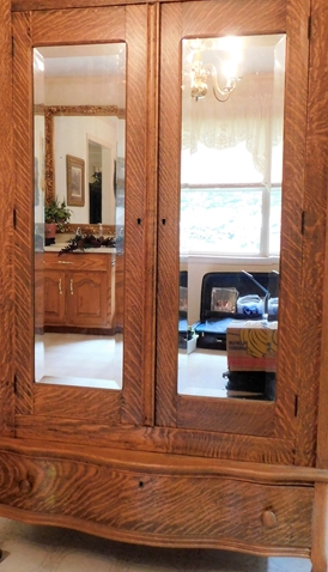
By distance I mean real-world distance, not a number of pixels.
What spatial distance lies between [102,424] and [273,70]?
44.6 inches

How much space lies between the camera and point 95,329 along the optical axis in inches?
58.8

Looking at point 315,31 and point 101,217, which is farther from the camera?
point 101,217

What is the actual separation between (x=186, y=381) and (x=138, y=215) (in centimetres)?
51

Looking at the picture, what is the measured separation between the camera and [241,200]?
1.38 metres

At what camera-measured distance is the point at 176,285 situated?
4.61ft

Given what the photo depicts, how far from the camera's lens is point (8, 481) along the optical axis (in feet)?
5.16

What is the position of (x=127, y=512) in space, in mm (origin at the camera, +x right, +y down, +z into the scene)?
(-108, 673, 1476)

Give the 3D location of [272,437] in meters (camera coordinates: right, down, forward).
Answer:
(0.31, 0.43, 1.39)

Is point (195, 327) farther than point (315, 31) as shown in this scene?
Yes

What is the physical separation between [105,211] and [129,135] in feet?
0.76

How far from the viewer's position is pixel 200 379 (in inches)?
56.6

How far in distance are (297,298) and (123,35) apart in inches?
34.5

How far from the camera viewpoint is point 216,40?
129 centimetres

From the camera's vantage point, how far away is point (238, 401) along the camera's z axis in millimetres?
1412

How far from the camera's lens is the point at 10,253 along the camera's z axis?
148 cm

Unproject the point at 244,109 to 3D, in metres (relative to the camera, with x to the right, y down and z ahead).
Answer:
(0.23, -0.49, 1.33)

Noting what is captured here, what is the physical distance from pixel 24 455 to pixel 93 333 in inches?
17.3

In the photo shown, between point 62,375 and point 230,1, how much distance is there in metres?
1.18

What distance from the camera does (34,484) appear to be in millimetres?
1548
